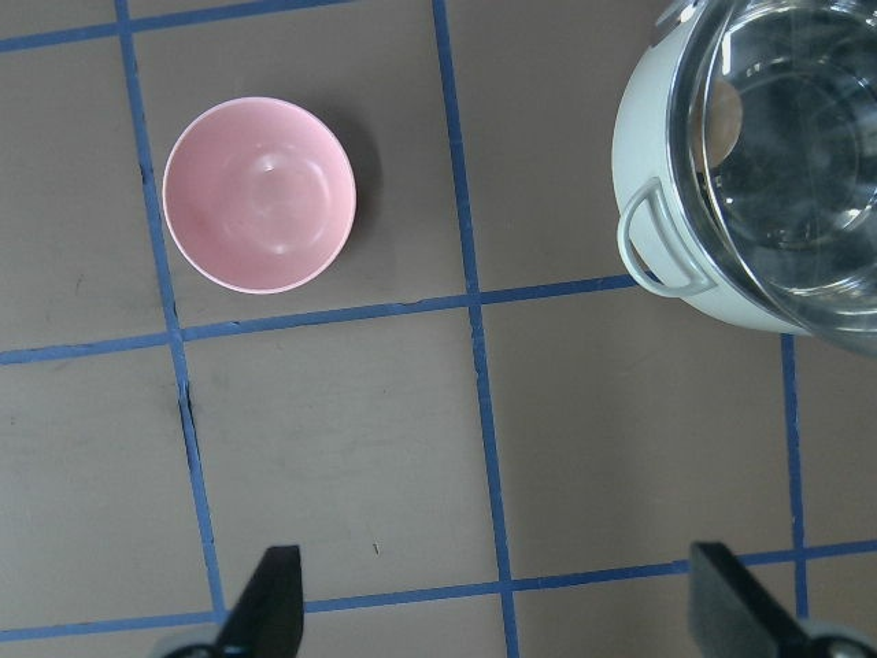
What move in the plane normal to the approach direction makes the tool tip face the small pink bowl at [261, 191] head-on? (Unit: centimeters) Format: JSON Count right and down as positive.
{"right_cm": -15.1, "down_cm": -13.0}
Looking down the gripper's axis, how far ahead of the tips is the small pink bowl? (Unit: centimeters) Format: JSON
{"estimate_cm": 34.0}
